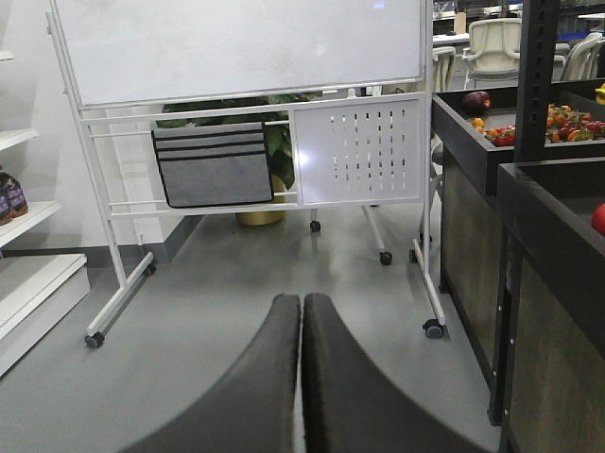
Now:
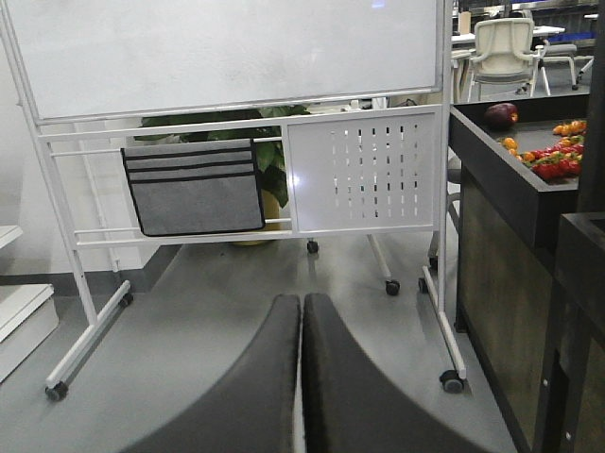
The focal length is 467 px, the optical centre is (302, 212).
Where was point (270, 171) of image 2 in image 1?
[278, 155]
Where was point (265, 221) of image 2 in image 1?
[274, 194]
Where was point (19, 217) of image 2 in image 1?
[54, 195]
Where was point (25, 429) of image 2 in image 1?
[69, 370]
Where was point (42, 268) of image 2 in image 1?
[73, 242]
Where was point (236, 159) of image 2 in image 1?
[250, 140]
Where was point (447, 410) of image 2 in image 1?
[429, 350]
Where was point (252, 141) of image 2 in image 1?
[264, 124]
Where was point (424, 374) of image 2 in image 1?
[411, 324]
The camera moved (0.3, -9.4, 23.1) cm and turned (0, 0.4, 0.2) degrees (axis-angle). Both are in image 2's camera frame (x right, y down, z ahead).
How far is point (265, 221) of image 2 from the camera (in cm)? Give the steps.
Match in image 1: (274, 194)
Lens distortion: small
Without the rotation = (274, 194) rotated by (0, -0.4, -0.2) degrees = (271, 194)
Shift in y = 194 - 221 = -27 px
Pixels from centre = 194 - 212 = -18 px
Depth = (focal length * move down - pixels from centre * move ahead) / shift = (467 * (-9.4) - (-18) * 23.1) / (-27) = (-4389.8 - (-415.8)) / (-27) = -3974 / (-27) = 147.2 cm
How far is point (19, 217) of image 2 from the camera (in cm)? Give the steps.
Match in image 1: (54, 195)
Lens distortion: small
Without the rotation = (54, 195) rotated by (0, -0.4, -0.2) degrees = (50, 196)
Shift in x = 50 - 19 = 31 px
Pixels from centre = 50 - 302 = -252 px
Depth = (focal length * move right - pixels from centre * move ahead) / shift = (467 * 0.3 - (-252) * 23.1) / 31 = (140.1 - (-5821.2)) / 31 = 5961.3 / 31 = 192.3 cm
